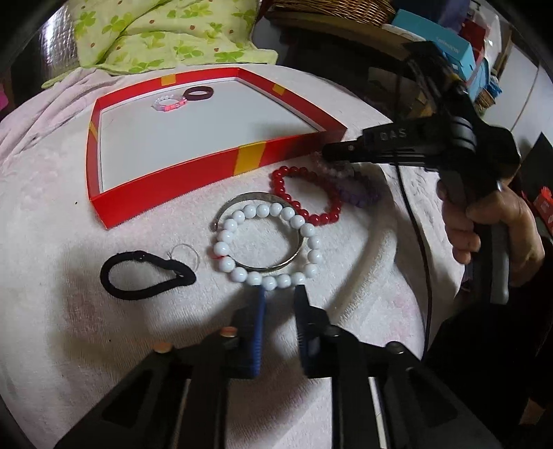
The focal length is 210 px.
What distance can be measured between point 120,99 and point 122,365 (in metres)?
0.354

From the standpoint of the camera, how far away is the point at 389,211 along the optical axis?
182 mm

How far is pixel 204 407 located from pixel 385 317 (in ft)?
0.465

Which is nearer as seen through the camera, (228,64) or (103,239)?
(103,239)

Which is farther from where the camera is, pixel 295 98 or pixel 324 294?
pixel 295 98

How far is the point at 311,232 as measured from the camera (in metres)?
0.152

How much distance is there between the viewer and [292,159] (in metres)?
0.200

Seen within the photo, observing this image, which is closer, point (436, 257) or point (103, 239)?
point (103, 239)

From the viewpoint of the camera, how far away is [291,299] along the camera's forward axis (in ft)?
0.422

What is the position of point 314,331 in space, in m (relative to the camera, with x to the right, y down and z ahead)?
(0.016, 0.039, 0.080)

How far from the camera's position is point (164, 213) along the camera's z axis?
138mm

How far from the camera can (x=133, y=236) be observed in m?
0.123

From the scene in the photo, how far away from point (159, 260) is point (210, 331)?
53 millimetres

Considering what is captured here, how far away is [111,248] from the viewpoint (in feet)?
0.376

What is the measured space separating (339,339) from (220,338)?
4.6 centimetres

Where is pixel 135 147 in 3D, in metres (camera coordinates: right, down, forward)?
(-0.142, -0.090, 0.165)

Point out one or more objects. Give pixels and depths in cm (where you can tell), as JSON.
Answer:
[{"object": "dark band", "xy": [198, 94]}, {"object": "black hair tie", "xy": [145, 275]}, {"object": "clear-and-pink bead ring", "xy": [170, 104]}, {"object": "fluffy pale pink towel", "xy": [374, 305]}, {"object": "shallow red cardboard tray", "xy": [166, 183], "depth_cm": 12.9}, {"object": "metal bangle", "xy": [258, 200]}]

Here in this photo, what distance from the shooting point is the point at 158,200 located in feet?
0.445
